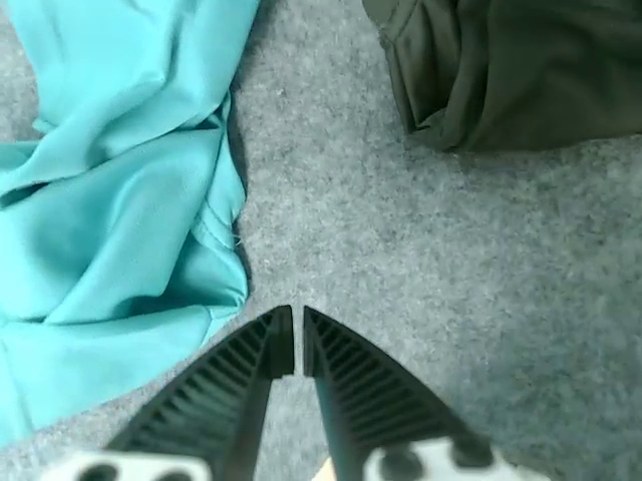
Find out if the point at (621, 241) is farther than 10 cm from the camera
Write 1 for yes and 0 for no.
=> 1
Say whether the point at (256, 271) is located less than 8 cm from the camera that shot this. Write 1 for yes and 0 for no.
=> 0
What distance is there between the point at (256, 271) and the point at (384, 400)? [centimetres]
=> 10.8
Which sits in front relative to the camera, the point at (620, 450) or the point at (421, 400)?
=> point at (421, 400)
I'd like the distance from the camera to the point at (384, 400). [centimetres]
=> 9.2
